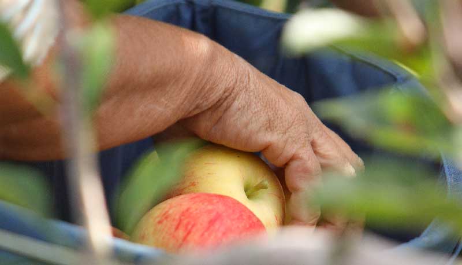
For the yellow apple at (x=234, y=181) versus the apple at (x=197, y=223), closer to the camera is the apple.
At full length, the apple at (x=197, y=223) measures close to 67 millimeters.
